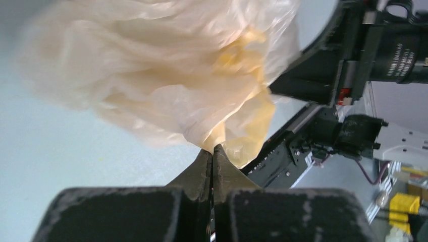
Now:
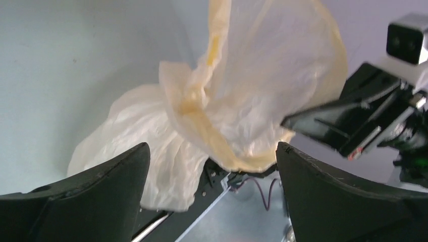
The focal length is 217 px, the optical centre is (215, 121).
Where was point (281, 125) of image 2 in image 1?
moved
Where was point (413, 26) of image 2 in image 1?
moved
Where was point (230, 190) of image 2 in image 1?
[314, 165]
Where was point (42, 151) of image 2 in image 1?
[137, 160]
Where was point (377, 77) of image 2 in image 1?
moved
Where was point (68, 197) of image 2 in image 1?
on the gripper
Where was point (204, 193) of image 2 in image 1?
[287, 173]
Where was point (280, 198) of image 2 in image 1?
[370, 163]
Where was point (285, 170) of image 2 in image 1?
on the gripper
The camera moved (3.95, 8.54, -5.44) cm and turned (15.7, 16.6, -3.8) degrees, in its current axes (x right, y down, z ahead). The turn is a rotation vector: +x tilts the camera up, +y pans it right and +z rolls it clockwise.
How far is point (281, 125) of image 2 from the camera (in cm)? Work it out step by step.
Match in image 1: it moved, so can't triangulate
Estimated depth: about 24.5 cm
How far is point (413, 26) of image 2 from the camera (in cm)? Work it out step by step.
Match in image 1: it moved, so can't triangulate
Estimated depth: about 21.6 cm
